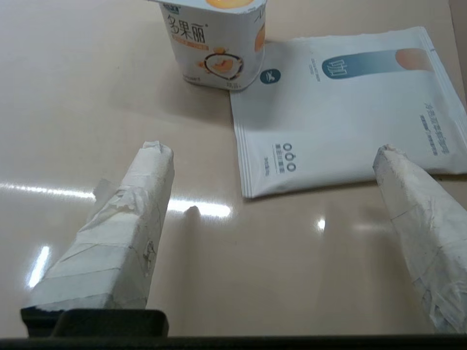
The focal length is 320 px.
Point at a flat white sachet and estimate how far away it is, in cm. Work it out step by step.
Location: (349, 107)
Edges: (233, 122), (459, 98)
Span in the image = √((459 - 233)² + (122 - 98)²) = 227 px
Actual span ≈ 12.3 cm
Depth = focal length · actual span / span in the image = 320 · 12.3 / 227 = 17.3 cm
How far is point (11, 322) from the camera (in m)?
0.135
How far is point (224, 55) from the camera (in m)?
0.153
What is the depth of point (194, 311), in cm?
13.7
